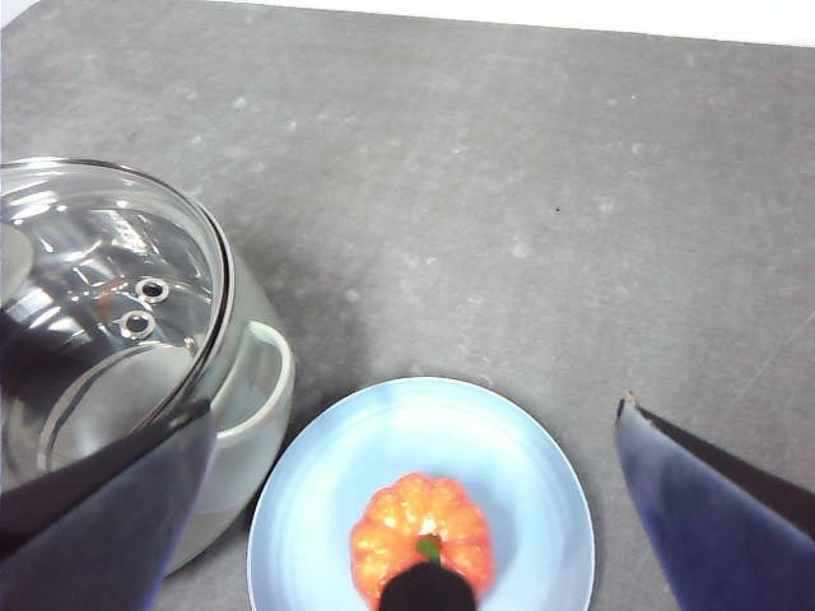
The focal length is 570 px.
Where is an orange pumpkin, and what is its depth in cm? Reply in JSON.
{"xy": [423, 518], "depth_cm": 30.5}
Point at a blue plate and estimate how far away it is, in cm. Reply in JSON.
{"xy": [437, 427], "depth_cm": 38.9}
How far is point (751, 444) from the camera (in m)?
0.37
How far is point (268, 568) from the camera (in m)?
0.34
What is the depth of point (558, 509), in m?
0.35
